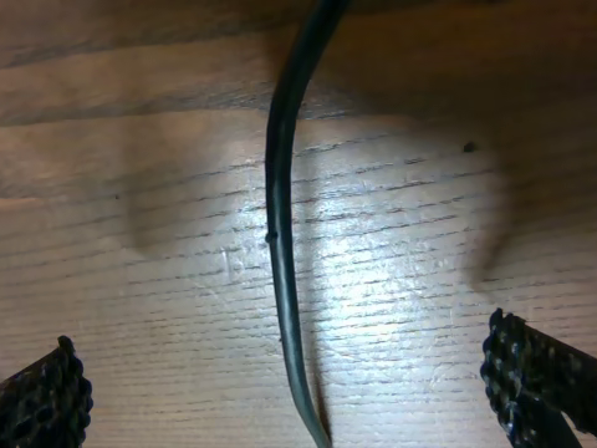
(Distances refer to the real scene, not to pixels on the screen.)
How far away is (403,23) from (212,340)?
0.337 feet

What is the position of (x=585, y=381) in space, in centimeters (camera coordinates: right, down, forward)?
(5.3, 2.9, 7.8)

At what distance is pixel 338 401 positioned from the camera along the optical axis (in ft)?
0.447

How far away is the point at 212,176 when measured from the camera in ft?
0.327

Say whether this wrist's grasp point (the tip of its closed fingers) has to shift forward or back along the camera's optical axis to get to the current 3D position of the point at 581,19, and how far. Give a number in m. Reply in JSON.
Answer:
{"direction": "back", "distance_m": 0.017}

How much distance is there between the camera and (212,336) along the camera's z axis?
0.127 metres

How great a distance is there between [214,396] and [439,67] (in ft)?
0.408

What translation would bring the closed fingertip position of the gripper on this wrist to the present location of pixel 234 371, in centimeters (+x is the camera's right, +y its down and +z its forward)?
(-1.5, 1.5, 4.0)

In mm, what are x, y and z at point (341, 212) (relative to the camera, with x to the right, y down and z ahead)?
(11, -3, 102)

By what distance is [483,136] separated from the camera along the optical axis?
90mm

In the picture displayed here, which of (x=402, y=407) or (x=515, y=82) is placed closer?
(x=515, y=82)

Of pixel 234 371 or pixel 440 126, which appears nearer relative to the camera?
pixel 440 126

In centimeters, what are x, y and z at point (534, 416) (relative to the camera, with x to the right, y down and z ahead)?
(4.1, 3.3, 7.2)

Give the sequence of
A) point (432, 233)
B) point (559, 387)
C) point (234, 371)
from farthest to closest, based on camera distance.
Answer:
1. point (234, 371)
2. point (432, 233)
3. point (559, 387)

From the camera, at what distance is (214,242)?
109 mm

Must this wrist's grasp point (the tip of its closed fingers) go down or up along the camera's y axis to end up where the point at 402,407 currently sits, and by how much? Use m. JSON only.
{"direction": "down", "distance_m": 0.026}

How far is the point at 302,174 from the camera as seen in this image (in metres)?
0.098

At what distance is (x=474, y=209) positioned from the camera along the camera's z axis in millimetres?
98

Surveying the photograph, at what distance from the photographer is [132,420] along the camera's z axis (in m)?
0.154

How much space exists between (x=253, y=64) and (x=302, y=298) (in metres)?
0.064

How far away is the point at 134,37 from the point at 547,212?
101 millimetres

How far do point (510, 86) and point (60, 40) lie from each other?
0.320 feet

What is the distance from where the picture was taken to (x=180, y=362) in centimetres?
13.5

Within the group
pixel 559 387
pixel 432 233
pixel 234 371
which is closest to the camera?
pixel 559 387

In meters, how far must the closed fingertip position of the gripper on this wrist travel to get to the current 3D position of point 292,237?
0.034

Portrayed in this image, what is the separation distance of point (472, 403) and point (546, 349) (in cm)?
5.1
